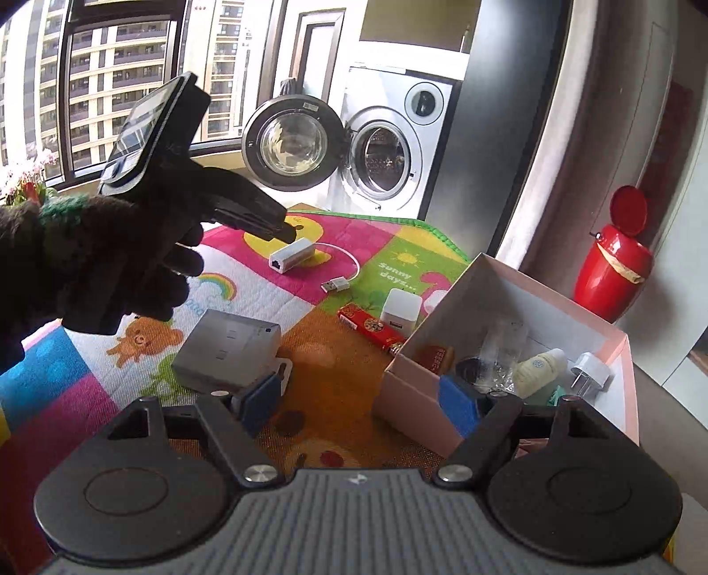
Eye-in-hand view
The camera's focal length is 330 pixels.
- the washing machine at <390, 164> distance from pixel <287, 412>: 144.8 centimeters
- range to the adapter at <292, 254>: 36.2 centimeters
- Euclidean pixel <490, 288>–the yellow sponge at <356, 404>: not found
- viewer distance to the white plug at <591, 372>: 26.1 centimeters
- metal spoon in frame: no
